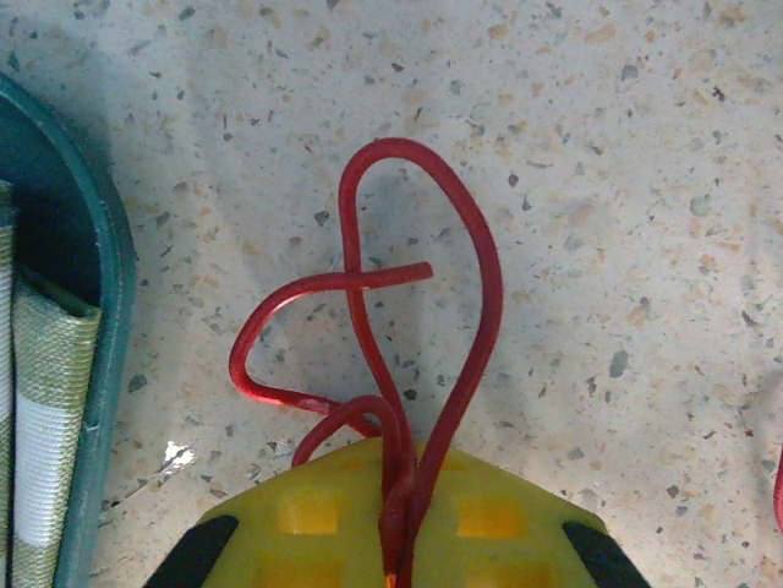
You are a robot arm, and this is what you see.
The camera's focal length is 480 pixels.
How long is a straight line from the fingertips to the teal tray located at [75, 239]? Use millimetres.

Approx. 74 mm.

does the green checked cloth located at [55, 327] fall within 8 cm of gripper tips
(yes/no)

Yes.

